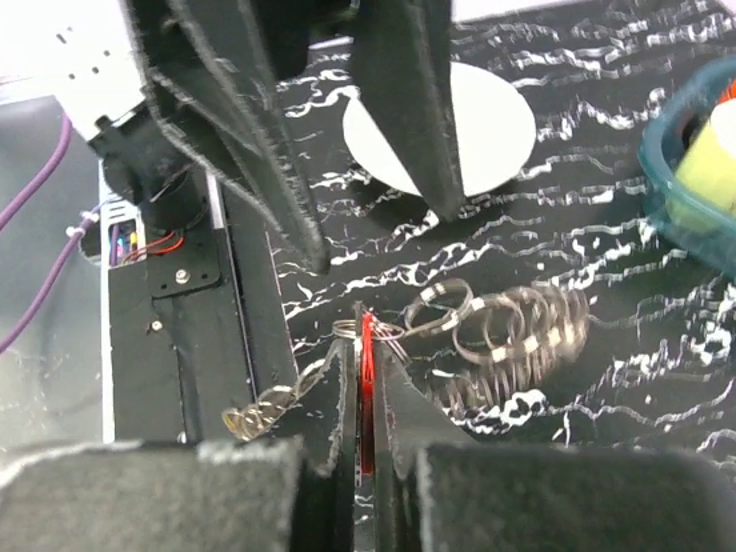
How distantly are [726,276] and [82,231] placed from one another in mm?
660

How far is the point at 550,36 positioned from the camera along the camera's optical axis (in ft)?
2.341

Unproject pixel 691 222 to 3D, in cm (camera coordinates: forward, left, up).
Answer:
(48.6, -30.4, 5.1)

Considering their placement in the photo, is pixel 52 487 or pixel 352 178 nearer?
pixel 52 487

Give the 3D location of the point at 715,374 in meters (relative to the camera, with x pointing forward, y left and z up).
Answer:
(0.458, -0.309, -0.087)

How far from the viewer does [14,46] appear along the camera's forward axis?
66.5 cm

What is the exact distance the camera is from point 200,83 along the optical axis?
161 millimetres

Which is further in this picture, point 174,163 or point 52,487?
point 174,163

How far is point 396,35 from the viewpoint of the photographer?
16.1 cm

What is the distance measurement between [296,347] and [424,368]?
11.9cm

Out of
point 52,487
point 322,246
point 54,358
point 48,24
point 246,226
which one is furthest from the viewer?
point 246,226

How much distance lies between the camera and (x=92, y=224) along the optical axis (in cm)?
56.2

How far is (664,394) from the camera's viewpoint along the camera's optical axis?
0.449m

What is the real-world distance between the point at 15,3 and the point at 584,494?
815 mm

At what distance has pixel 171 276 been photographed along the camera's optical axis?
517 mm

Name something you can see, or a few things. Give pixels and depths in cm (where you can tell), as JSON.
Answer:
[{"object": "red-headed key", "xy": [366, 398]}, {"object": "round white plate", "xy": [492, 124], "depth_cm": 59.1}]

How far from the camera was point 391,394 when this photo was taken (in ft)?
0.336

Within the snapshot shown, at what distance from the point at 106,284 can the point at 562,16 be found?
2.264 feet
